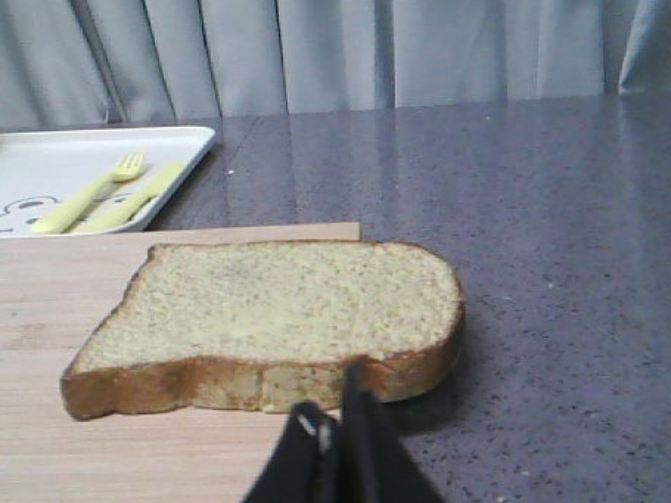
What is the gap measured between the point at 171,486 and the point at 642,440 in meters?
0.158

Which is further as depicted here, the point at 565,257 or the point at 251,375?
the point at 565,257

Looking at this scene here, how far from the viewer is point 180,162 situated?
592mm

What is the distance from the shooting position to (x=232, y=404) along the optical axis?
0.254 metres

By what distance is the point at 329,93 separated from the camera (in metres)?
0.764

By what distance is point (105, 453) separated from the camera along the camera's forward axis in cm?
23.8

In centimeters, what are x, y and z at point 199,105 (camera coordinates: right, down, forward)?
(-14.4, -15.5, 76.9)

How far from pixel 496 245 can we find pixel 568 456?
18.3 cm

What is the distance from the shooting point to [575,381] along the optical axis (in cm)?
28.6

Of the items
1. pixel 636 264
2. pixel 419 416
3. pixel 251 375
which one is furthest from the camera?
pixel 636 264

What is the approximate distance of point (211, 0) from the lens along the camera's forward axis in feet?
2.379

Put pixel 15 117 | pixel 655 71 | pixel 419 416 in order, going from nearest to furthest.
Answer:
pixel 419 416 < pixel 655 71 < pixel 15 117

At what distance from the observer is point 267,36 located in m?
0.736

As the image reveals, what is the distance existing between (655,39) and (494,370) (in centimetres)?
53.5

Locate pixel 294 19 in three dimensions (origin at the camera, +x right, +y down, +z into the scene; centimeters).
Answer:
(-4.1, -23.1, 72.8)

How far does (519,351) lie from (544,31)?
48.3cm

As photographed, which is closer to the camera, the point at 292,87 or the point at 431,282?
the point at 431,282

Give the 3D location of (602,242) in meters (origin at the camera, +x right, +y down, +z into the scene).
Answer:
(0.148, -0.005, 0.407)

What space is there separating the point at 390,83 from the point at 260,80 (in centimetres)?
13.5

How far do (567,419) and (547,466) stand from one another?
0.028 m

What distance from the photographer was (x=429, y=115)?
71.3 centimetres

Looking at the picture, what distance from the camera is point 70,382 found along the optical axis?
0.249 m

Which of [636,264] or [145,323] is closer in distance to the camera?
[145,323]
